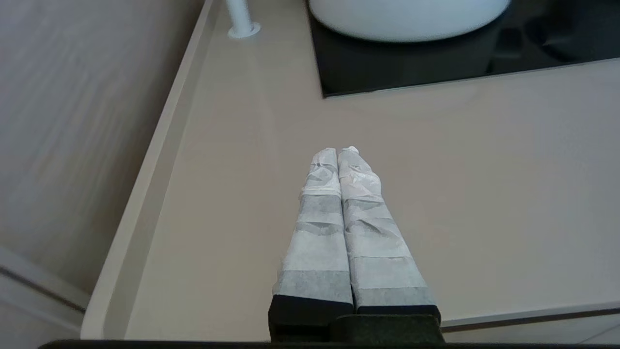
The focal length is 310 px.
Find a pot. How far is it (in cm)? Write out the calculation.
Position in the image: (407, 20)
Edge pixels: (318, 21), (491, 21)
Apparent size = 491 - 318 = 173 px
Actual size ≈ 25.2 cm
Distance = focal length * actual size / apparent size = 310 * 25.2 / 173 = 45.2 cm
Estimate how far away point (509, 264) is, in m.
0.241
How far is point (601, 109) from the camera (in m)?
0.334
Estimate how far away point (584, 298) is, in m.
0.220
